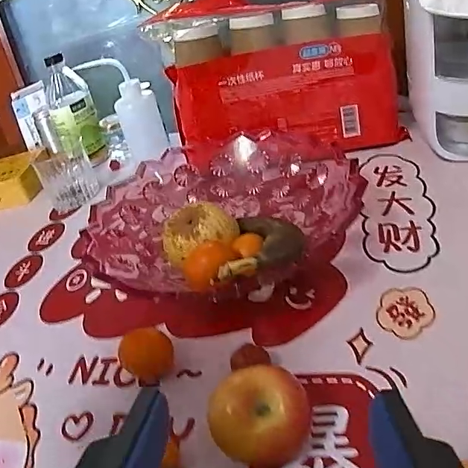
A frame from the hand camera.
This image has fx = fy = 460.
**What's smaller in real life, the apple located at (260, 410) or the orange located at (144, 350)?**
orange

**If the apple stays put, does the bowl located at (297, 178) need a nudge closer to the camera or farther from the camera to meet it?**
closer

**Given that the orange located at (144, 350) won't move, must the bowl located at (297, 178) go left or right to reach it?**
left

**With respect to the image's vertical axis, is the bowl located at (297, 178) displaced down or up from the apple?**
up

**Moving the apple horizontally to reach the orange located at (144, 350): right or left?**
left

